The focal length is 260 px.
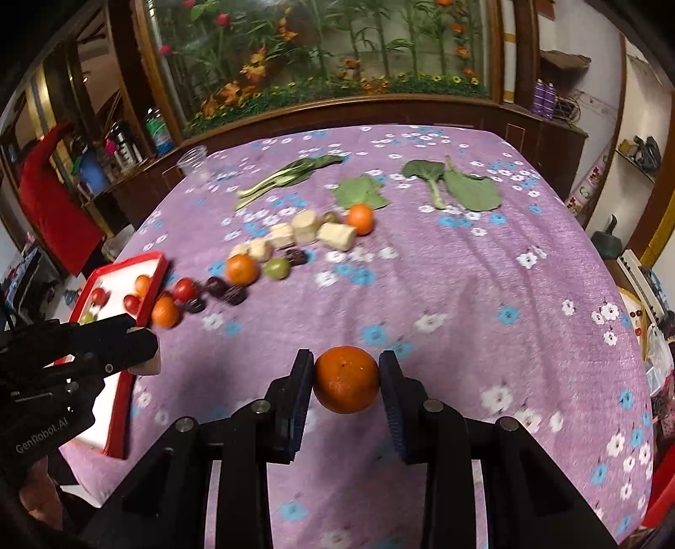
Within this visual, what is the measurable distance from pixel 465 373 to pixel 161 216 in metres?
0.617

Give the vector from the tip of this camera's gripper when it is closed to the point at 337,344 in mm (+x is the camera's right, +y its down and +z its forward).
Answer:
(-7, 11, 94)

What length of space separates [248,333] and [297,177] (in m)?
0.314

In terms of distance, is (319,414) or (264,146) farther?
(264,146)

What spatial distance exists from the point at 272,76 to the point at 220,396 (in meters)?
1.433

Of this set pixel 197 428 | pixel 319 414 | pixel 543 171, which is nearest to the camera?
pixel 197 428

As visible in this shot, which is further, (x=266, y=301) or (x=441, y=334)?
(x=266, y=301)

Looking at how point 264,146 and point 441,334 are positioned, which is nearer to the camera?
point 441,334

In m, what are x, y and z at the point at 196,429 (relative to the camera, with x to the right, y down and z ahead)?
(-0.046, 0.044, 0.063)

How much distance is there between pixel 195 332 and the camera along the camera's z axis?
252 mm

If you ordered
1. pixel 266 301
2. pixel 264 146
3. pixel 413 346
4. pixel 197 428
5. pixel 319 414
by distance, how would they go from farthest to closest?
pixel 264 146, pixel 266 301, pixel 413 346, pixel 319 414, pixel 197 428

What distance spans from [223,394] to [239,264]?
13.7 cm

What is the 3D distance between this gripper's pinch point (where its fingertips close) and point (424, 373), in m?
0.096

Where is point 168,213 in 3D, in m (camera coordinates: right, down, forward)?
(-0.389, -0.170, 0.460)

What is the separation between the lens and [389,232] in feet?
1.007

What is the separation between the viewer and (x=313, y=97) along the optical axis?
41.30 inches

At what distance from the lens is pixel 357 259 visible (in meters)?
0.283

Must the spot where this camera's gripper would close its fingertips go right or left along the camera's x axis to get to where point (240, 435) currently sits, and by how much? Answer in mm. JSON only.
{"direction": "left", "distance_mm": 31}

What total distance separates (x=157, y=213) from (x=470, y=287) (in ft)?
2.050

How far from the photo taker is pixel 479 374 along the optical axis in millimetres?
186

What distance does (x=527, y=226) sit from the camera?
287 mm

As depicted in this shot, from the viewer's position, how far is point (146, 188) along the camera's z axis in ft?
3.755

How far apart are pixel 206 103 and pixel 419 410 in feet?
5.398

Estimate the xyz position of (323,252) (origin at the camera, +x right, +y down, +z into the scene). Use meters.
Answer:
(-0.024, -0.044, 0.299)

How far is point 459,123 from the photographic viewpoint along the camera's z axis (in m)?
1.067

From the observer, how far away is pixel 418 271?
0.264 metres

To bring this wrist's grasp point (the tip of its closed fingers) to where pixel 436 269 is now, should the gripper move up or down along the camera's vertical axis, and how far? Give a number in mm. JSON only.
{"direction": "up", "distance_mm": 59}
